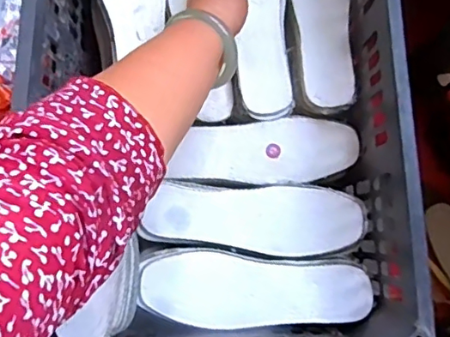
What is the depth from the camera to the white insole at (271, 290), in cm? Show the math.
Edge pixels: (139, 289), (373, 289)
True size parallel to the image plane ≈ 22.5 cm
Size in pixels = 373 - 139 = 234 px
Focal length ≈ 530 px
Distance from the camera = focal length × true size / size in pixels = 530 × 22.5 / 234 = 51.0 cm
